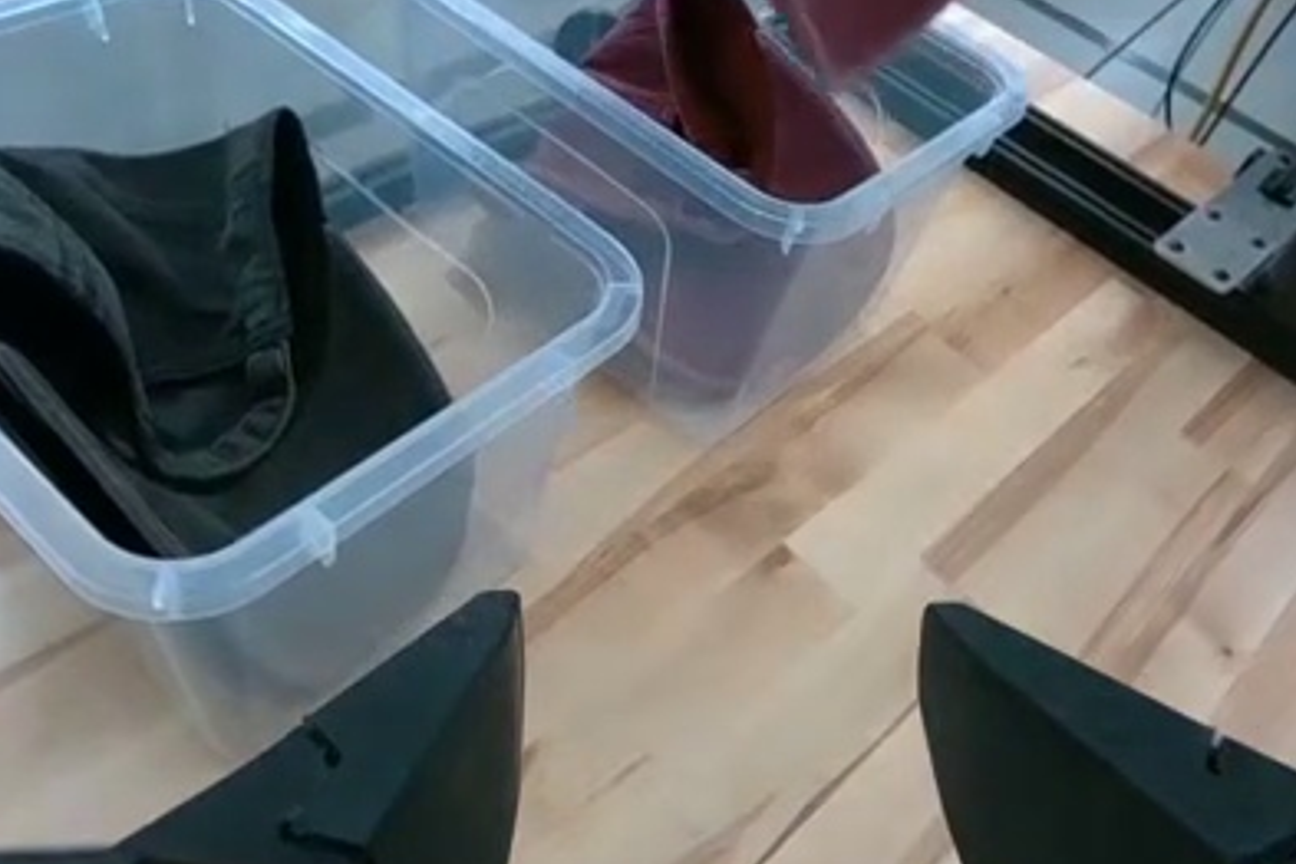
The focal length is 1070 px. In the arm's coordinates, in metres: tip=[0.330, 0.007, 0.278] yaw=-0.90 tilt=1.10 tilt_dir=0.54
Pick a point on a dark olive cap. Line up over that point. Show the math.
Dark olive cap: pixel (156, 285)
Where the gripper would land: below the picture
Offset right in the picture ≈ -0.148 m
Offset up in the picture ≈ 0.263 m
Picture right, in the arm's axes = (cos(yaw), sin(yaw)) = (cos(-0.90), sin(-0.90)) = (0.622, -0.783)
Picture up, in the arm's axes = (-sin(yaw), cos(yaw)) = (0.783, 0.622)
Move = offset right × picture right + offset up × picture up = -0.148 × (0.622, -0.783) + 0.263 × (0.783, 0.622) = (0.114, 0.279) m
New position = tip + move = (0.330, 0.007) + (0.114, 0.279) = (0.444, 0.286) m
Distance to move = √(0.114² + 0.279²) = 0.301 m
Already lined up (within 0.02 m)? 0.301 ≥ 0.02, so no
